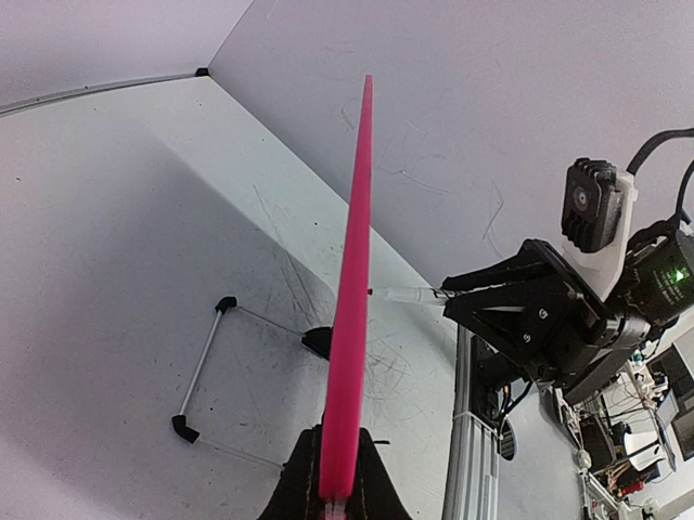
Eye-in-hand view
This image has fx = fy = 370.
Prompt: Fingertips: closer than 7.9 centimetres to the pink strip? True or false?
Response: True.

